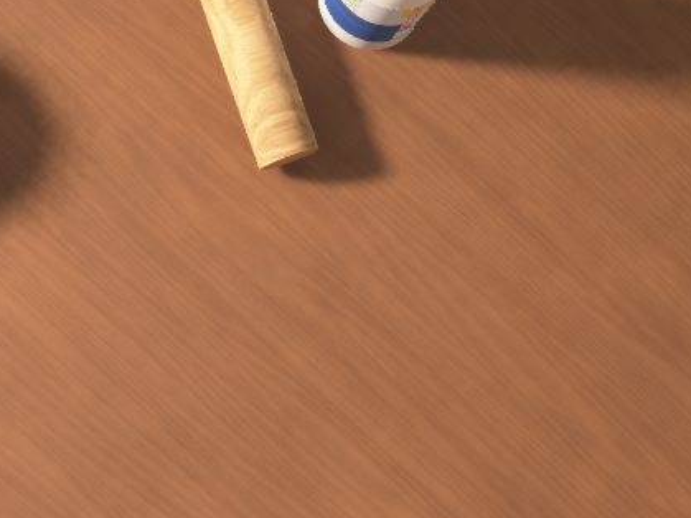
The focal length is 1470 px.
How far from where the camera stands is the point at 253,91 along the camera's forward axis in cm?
56.3

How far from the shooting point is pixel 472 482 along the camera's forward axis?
587 millimetres

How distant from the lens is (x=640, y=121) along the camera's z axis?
1.994ft

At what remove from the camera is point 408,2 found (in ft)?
1.70

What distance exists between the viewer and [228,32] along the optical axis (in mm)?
564
